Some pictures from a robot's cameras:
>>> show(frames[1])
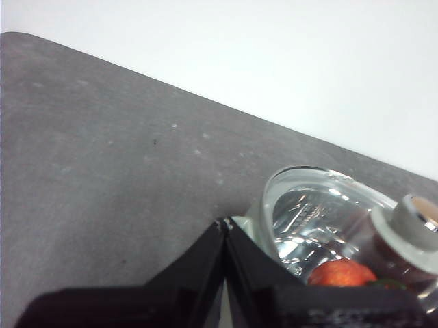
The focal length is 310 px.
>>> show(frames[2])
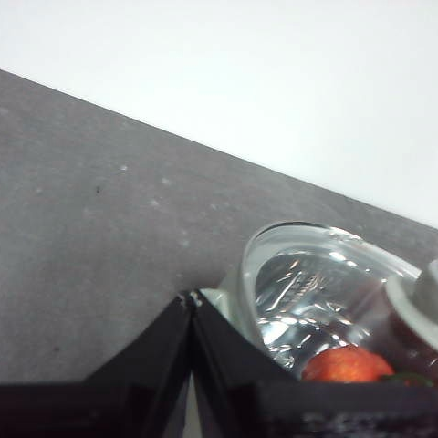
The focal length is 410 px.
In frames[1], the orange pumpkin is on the right.
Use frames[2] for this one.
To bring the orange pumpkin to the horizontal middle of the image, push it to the left.
